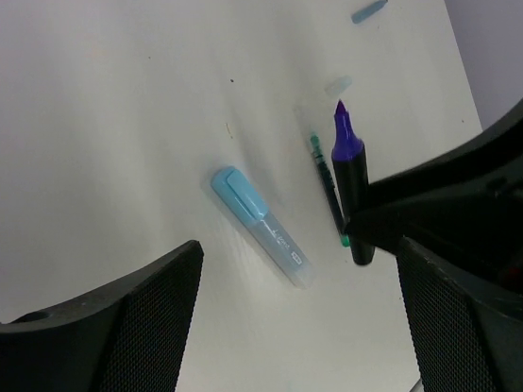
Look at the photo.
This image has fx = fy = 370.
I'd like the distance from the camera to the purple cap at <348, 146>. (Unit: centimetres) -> about 17.7 cm
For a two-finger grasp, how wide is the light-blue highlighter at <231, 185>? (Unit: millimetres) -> about 21 mm
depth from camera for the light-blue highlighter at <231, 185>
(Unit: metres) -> about 0.270 m
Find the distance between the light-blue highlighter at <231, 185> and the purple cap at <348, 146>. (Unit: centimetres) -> about 11.9 cm
